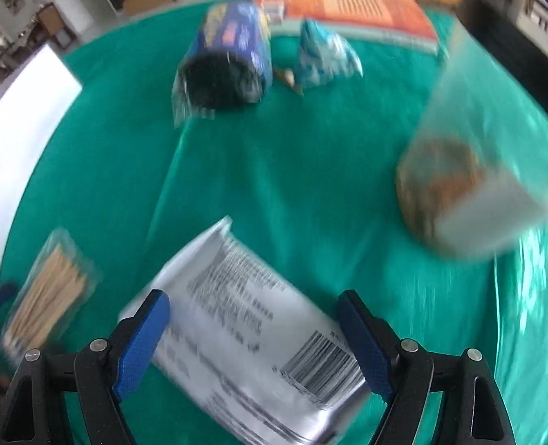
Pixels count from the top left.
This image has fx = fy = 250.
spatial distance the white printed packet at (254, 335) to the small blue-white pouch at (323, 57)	176 millimeters
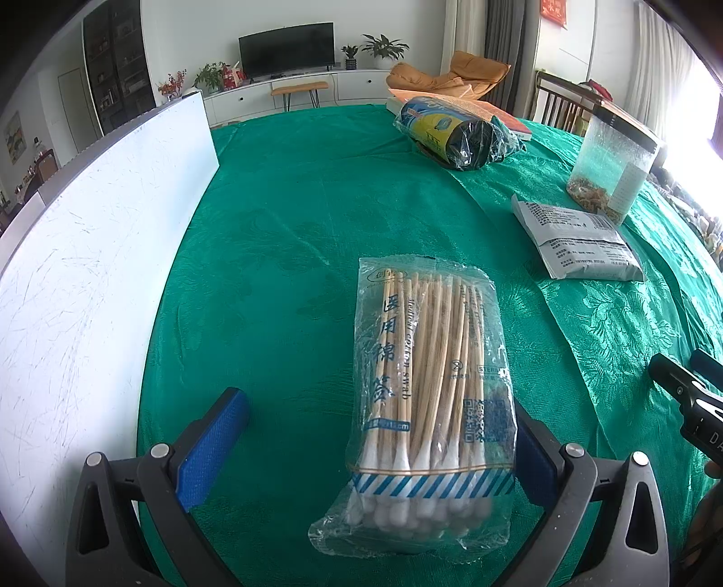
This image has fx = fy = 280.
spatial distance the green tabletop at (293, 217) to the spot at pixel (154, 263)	108 millimeters
